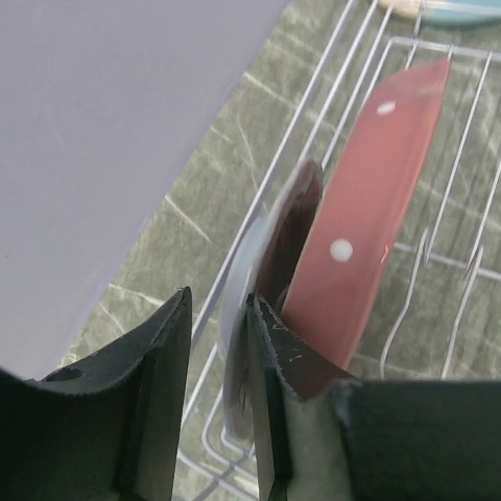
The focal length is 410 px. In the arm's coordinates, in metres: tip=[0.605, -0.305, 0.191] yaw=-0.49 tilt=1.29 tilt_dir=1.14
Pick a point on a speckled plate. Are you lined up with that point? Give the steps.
Speckled plate: at (435, 16)
Where the gripper would land if lowered straight down: (276, 365)
Offset right in the image: about 0.159 m
Offset up in the image: about 0.308 m
Image right, in the arm's axes = (cos(yaw), sin(yaw)) = (cos(-0.49), sin(-0.49)) = (0.882, -0.471)
Image up, in the arm's axes = (-sin(yaw), cos(yaw)) = (0.471, 0.882)
Move = offset right * image right + offset up * image up = 0.159 * (0.882, -0.471) + 0.308 * (0.471, 0.882) = (0.285, 0.197) m
Goal = tip + move = (0.605, -0.305) + (0.285, 0.197) = (0.890, -0.108) m
Length of the move = sqrt(0.285^2 + 0.197^2) = 0.346 m
Lined up (within 0.02 m)? 0.346 >= 0.02, so no
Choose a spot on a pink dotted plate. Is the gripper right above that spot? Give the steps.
Pink dotted plate: at (367, 195)
Where the gripper would land if lowered straight down: (276, 365)
Offset right in the image: about 0.052 m
Offset up in the image: about 0.022 m
Image right, in the arm's axes = (cos(yaw), sin(yaw)) = (cos(-0.49), sin(-0.49)) = (0.882, -0.471)
Image up, in the arm's axes = (-sin(yaw), cos(yaw)) = (0.471, 0.882)
Move = offset right * image right + offset up * image up = 0.052 * (0.882, -0.471) + 0.022 * (0.471, 0.882) = (0.056, -0.005) m
Goal = tip + move = (0.605, -0.305) + (0.056, -0.005) = (0.661, -0.310) m
Length of the move = sqrt(0.056^2 + (-0.005)^2) = 0.056 m
Lined up (within 0.02 m)? 0.056 >= 0.02, so no
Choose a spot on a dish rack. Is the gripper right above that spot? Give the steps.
Dish rack: at (481, 258)
Where the gripper would land if lowered straight down: (276, 365)
Offset right in the image: about 0.153 m
Offset up in the image: about 0.074 m
Image right, in the arm's axes = (cos(yaw), sin(yaw)) = (cos(-0.49), sin(-0.49)) = (0.882, -0.471)
Image up, in the arm's axes = (-sin(yaw), cos(yaw)) = (0.471, 0.882)
Move = offset right * image right + offset up * image up = 0.153 * (0.882, -0.471) + 0.074 * (0.471, 0.882) = (0.170, -0.007) m
Goal = tip + move = (0.605, -0.305) + (0.170, -0.007) = (0.775, -0.312) m
Length of the move = sqrt(0.170^2 + (-0.007)^2) = 0.170 m
Lined up (within 0.02 m)? 0.170 >= 0.02, so no
